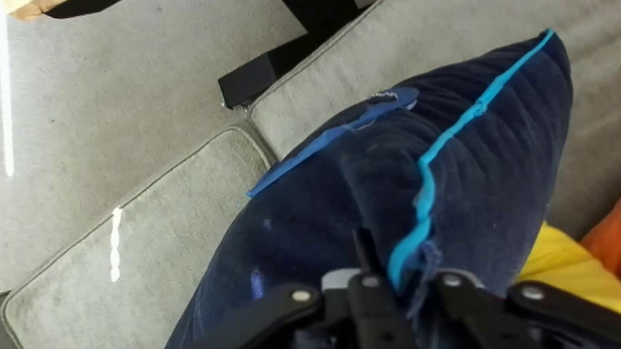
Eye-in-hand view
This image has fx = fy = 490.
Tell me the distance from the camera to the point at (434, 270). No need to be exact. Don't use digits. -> Fourteen centimetres
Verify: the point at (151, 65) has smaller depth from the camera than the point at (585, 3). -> No
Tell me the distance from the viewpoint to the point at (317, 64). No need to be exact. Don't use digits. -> Seventy-seven centimetres
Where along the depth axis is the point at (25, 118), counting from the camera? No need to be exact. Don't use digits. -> One hundred forty-eight centimetres
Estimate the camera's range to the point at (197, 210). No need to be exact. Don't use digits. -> Seventy-eight centimetres
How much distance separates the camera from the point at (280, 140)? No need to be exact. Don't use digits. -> Seventy-eight centimetres
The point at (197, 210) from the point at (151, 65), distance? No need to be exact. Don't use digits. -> Seventy-one centimetres
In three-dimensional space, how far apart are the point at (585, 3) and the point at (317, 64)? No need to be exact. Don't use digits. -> Thirty-seven centimetres
